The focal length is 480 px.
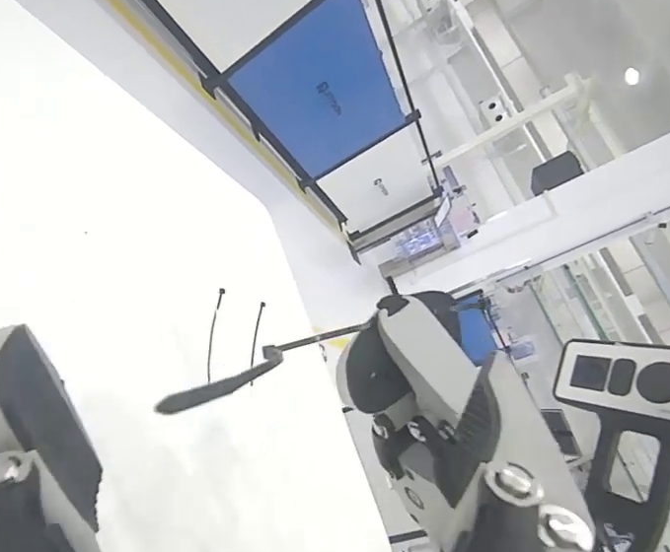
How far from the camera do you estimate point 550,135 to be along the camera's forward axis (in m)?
4.80

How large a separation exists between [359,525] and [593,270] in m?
5.23

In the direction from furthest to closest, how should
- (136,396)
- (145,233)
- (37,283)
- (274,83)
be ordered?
(274,83) → (145,233) → (136,396) → (37,283)

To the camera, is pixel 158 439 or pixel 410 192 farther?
pixel 410 192

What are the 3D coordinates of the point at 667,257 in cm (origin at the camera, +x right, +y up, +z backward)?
(290.3, 13.8, -450.7)

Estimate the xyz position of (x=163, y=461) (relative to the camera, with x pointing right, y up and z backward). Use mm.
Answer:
(-120, -132, -293)

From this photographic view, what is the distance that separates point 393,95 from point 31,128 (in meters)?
2.94

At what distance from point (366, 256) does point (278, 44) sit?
2460 mm

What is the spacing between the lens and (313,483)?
19.71 inches

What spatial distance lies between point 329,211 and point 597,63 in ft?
8.77

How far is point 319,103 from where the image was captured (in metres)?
2.91

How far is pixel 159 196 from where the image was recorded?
453 millimetres

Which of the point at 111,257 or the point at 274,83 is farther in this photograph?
the point at 274,83

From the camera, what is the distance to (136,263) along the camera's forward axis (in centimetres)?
36.9

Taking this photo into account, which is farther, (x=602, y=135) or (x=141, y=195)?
(x=602, y=135)

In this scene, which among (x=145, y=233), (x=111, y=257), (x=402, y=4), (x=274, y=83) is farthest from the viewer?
(x=402, y=4)

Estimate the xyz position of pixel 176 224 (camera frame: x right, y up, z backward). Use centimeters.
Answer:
(-16.5, 5.4, -45.9)

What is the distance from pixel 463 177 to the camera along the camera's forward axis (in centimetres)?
486.6

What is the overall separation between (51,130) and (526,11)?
5.58m

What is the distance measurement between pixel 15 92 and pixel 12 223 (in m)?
0.12

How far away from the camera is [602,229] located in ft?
10.65

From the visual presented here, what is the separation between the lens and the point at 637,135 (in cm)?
436.4

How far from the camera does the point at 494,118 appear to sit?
4.82m
